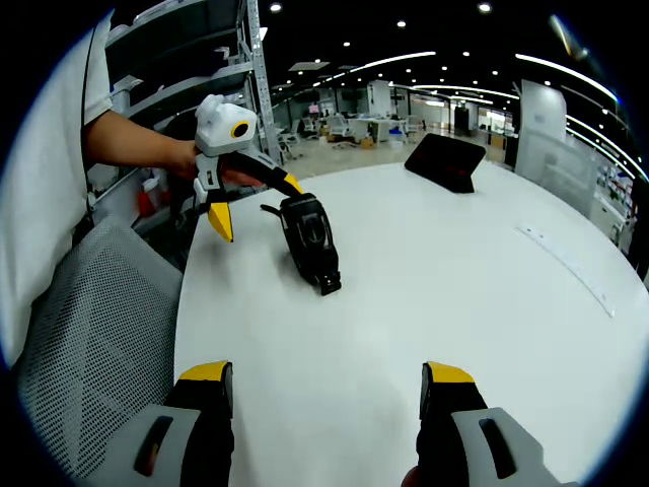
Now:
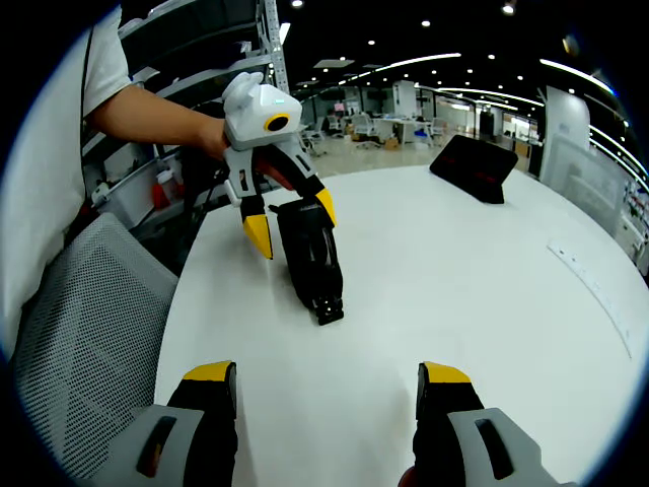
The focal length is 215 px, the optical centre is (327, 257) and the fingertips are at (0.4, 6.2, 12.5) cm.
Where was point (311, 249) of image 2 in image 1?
[314, 232]
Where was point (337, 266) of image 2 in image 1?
[333, 246]
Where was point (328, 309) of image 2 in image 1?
[328, 281]
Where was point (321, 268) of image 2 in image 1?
[321, 248]
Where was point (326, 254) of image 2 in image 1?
[324, 236]
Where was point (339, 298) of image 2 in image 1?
[336, 272]
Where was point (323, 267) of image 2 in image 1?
[322, 247]
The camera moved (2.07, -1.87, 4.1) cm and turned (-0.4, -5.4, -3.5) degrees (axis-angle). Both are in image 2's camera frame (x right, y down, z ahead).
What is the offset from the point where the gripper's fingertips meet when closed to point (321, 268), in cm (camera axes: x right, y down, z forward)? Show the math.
Same point in image 1: (321, 248)
Lens distortion: small
With the camera's turn undone = (321, 248) rotated by (0.4, 5.4, 3.5) degrees = (342, 247)
Parallax in x = 342 - 321 = 21 px
Pixels from centre = 342 - 327 = 15 px
Depth = (focal length * move right - pixels from centre * move ahead) / parallax = (215 * 2.07 - 15 * 4.1) / 21 = (445.05 - 61.5) / 21 = 383.55 / 21 = 18.3 cm
Right of the camera = (x - centre x) * depth / focal length = (321 - 327) * 18.3 / 215 = -0.5 cm
Down from the camera = (y - centre y) * depth / focal length = (268 - 257) * 18.3 / 215 = 0.9 cm
From the fingertips = (right, down, depth) - fingertips = (-0.5, 0.9, 18.3) - (0.4, 6.2, 12.5) = (-0.9, -5.3, 5.8) cm
If I closed now, would that point be between the fingertips? no
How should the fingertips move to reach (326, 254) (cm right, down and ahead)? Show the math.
Same point in image 1: (324, 236)
Lens distortion: small
With the camera's turn undone = (324, 236) rotated by (0.4, 5.4, 3.5) degrees = (346, 235)
Parallax in x = 346 - 326 = 20 px
Pixels from centre = 346 - 327 = 19 px
Depth = (focal length * move right - pixels from centre * move ahead) / parallax = (215 * 2.07 - 19 * 4.1) / 20 = (445.05 - 77.9) / 20 = 367.15 / 20 = 18.4 cm
Right of the camera = (x - centre x) * depth / focal length = (326 - 327) * 18.4 / 215 = -0.1 cm
Down from the camera = (y - centre y) * depth / focal length = (254 - 257) * 18.4 / 215 = -0.3 cm
From the fingertips = (right, down, depth) - fingertips = (-0.1, -0.3, 18.4) - (0.4, 6.2, 12.5) = (-0.5, -6.5, 5.9) cm
If I closed now, would that point be between the fingertips? no
